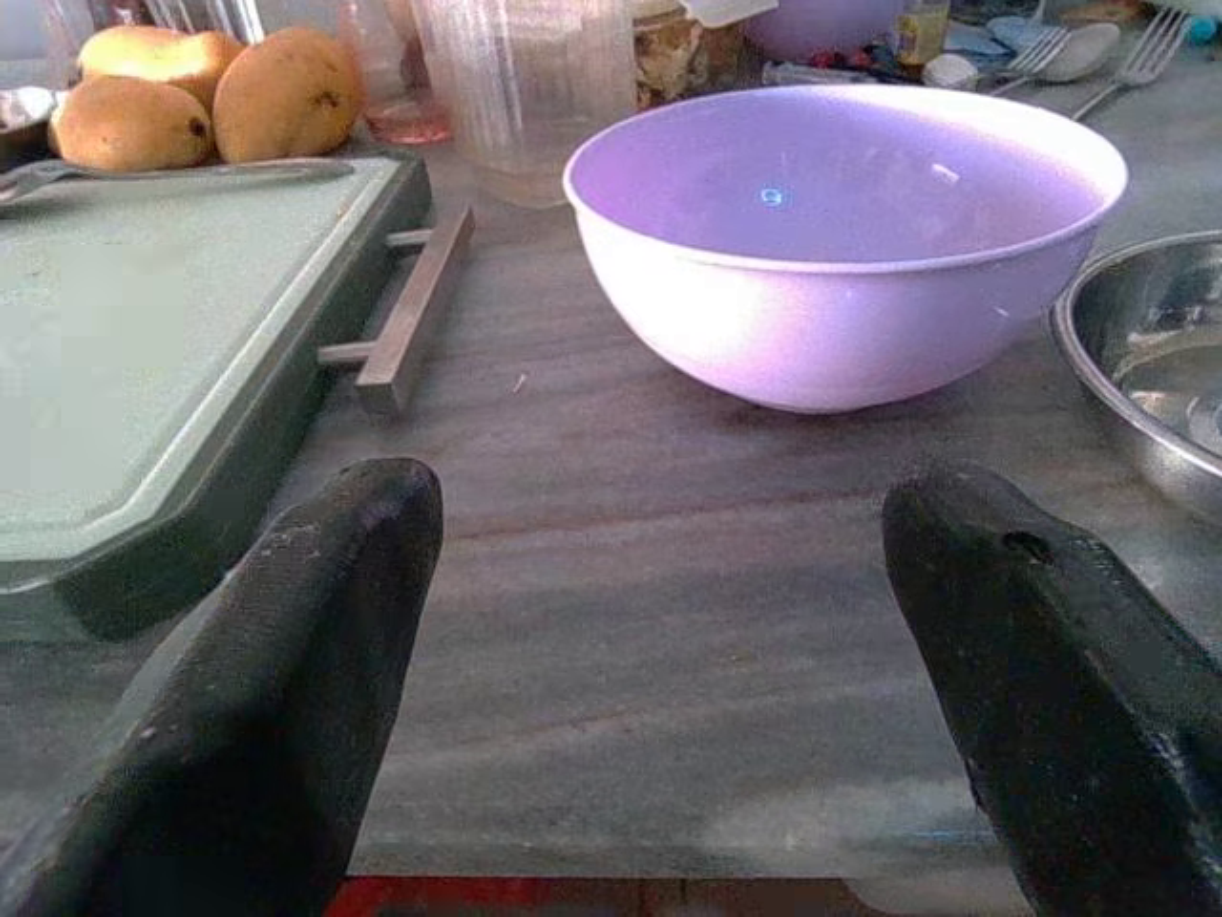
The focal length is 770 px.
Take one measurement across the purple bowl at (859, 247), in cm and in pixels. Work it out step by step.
Real span ≈ 10.9 cm
Endpoints: (589, 258), (1093, 239)
Apparent span = √((1093 − 589)² + (258 − 239)²) = 504 px
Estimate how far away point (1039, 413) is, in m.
0.202
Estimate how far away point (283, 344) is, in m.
0.235
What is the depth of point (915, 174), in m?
0.239
